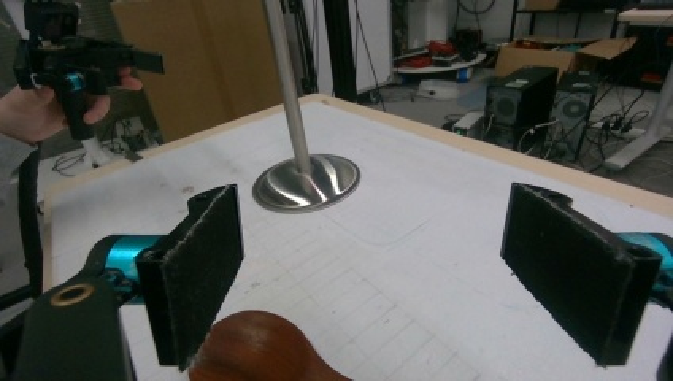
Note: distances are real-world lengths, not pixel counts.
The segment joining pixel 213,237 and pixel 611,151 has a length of 2.02 m.
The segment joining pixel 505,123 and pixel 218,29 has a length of 1.51 m.
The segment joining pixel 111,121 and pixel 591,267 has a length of 2.72 m.
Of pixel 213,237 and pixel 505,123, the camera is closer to pixel 213,237.
